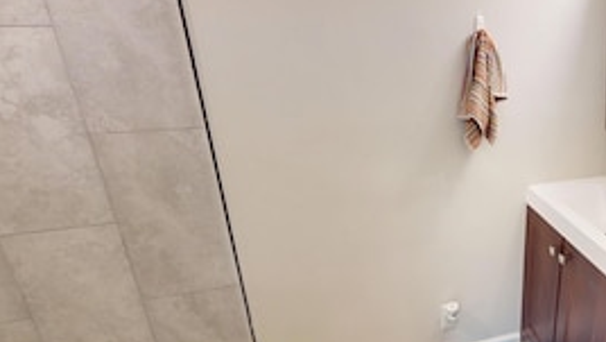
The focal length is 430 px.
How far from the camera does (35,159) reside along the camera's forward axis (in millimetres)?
1550

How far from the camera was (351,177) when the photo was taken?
1.56 metres

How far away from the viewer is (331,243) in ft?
5.36

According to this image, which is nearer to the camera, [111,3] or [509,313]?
[111,3]

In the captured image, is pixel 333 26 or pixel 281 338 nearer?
pixel 333 26

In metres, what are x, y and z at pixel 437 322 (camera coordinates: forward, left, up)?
(1.69, -0.57, -0.63)

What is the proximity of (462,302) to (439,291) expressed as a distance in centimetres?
12

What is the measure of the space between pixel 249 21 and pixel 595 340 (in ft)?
4.71

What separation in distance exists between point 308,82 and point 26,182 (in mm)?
810

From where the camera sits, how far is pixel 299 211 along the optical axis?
5.26 feet

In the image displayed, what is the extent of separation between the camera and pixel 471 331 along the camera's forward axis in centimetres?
170

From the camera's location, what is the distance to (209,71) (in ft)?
4.83

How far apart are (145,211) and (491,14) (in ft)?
4.19

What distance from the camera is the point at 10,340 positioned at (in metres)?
1.73

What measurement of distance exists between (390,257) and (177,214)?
2.34ft

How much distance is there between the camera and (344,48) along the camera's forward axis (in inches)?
56.1

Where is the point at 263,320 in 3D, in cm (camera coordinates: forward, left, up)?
(173, 9, -54)

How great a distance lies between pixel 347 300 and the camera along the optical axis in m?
1.70

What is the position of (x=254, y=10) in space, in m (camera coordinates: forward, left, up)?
(1.42, 0.10, 0.48)

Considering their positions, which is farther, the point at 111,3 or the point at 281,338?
the point at 281,338

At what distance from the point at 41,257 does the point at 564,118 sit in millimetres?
1756
